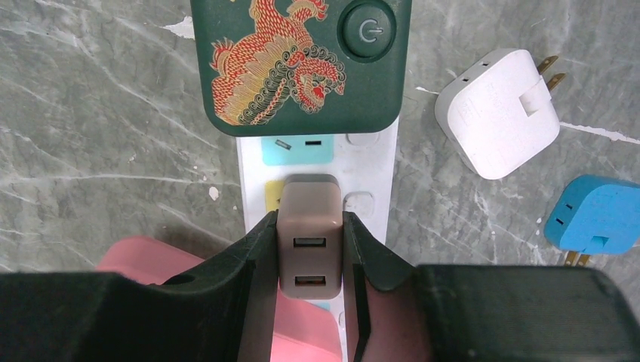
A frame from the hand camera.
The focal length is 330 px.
If my eyes are on the white adapter at 496,117 and I'm where the camera is, should I glance right or left to spot the brown USB adapter at 309,214?
left
After a horizontal flip of the picture, would the orange dragon sit further to the right or left than the white adapter at 496,117?
right
Sorting the orange dragon and the brown USB adapter at 309,214 by pixel row counted from the top, smallest first, which ends up first in the list: the brown USB adapter at 309,214 or the orange dragon?
the orange dragon
